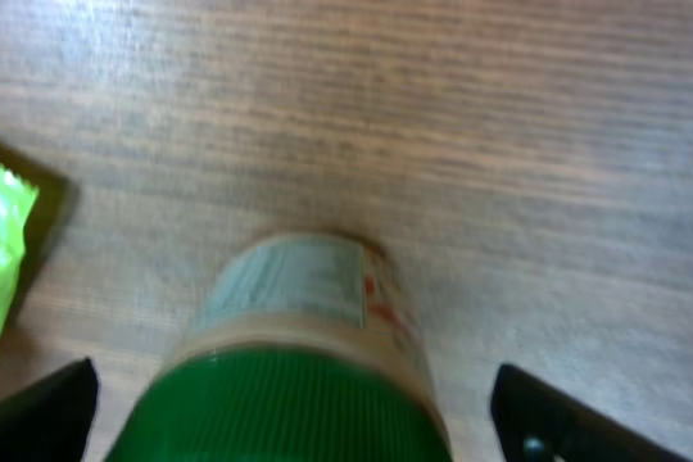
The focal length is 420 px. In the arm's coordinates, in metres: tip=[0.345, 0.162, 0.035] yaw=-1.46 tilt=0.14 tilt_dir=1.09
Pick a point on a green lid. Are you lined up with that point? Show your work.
Green lid: pixel (248, 404)
Spot straight below the gripper: (310, 287)
Offset right in the picture ≈ -0.004 m
Offset up in the picture ≈ 0.019 m (measured parallel to the ground, though from here the point appears below the landing spot)
Picture right, in the arm's axes = (cos(yaw), sin(yaw)) = (cos(-1.46), sin(-1.46)) = (0.111, -0.994)
Picture up, in the arm's axes = (-sin(yaw), cos(yaw)) = (0.994, 0.111)
Move = offset right * picture right + offset up * picture up = -0.004 * (0.111, -0.994) + 0.019 * (0.994, 0.111) = (0.018, 0.006) m
Target = tip + move = (0.345, 0.162) + (0.018, 0.006) = (0.363, 0.168) m
Length of the move = sqrt(0.018^2 + 0.006^2) = 0.019 m
Lined up (within 0.02 m)? 0.019 < 0.02, so yes
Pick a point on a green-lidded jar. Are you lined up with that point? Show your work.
Green-lidded jar: pixel (293, 384)
Spot straight below the gripper: (310, 287)
Offset right in the picture ≈ 0.002 m
Offset up in the picture ≈ 0.019 m (measured parallel to the ground, though from here the point appears below the landing spot)
Picture right, in the arm's axes = (cos(yaw), sin(yaw)) = (cos(-1.46), sin(-1.46)) = (0.111, -0.994)
Picture up, in the arm's axes = (-sin(yaw), cos(yaw)) = (0.994, 0.111)
Move = offset right * picture right + offset up * picture up = 0.002 * (0.111, -0.994) + 0.019 * (0.994, 0.111) = (0.019, 0.000) m
Target = tip + move = (0.345, 0.162) + (0.019, 0.000) = (0.364, 0.162) m
Length of the move = sqrt(0.019^2 + 0.000^2) = 0.019 m
Lined up (within 0.02 m)? 0.019 < 0.02, so yes
